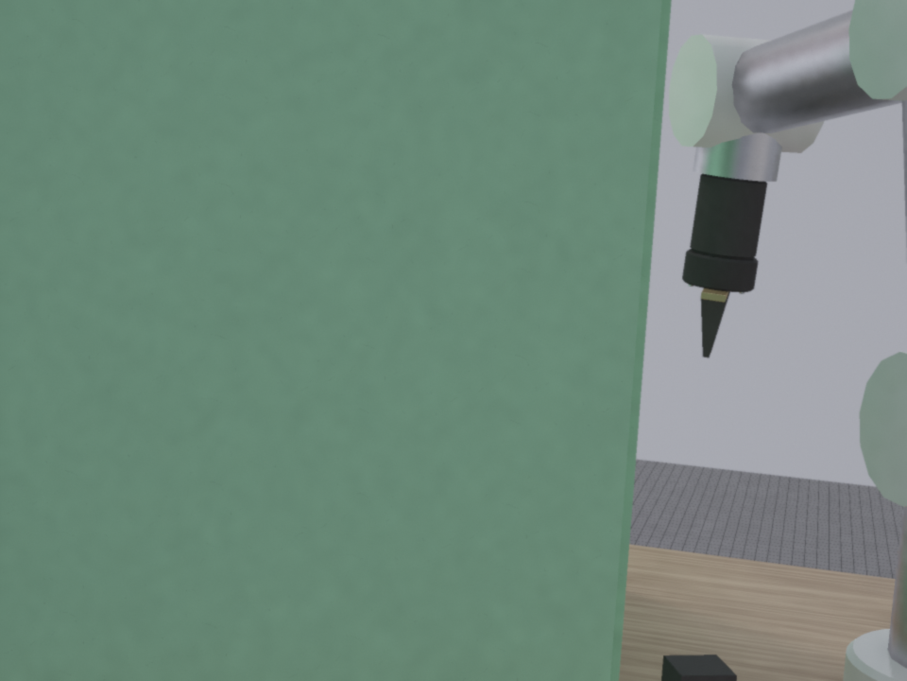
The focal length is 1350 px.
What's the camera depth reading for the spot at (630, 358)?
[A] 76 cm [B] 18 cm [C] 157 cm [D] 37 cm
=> A
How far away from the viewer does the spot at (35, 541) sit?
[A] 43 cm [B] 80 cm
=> B
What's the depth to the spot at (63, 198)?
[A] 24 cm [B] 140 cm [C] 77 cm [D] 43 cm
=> C
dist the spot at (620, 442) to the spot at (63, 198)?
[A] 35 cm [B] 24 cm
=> A
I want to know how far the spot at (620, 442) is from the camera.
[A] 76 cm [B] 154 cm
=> A
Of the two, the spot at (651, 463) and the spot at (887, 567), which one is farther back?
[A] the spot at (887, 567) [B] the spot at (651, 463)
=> B
